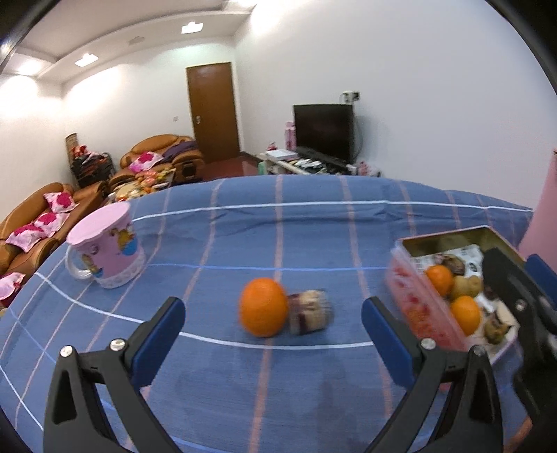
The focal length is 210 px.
Q1. Which vertical edge of the picture, left or right, is furthest from the pink cartoon mug?
A1. Right

Q2. Suppose this photo were printed on window glass so it reads correctly from indoors. Seen from outdoors, is the orange at 264,302 to the left or right of the pink cartoon mug?
A2. Left

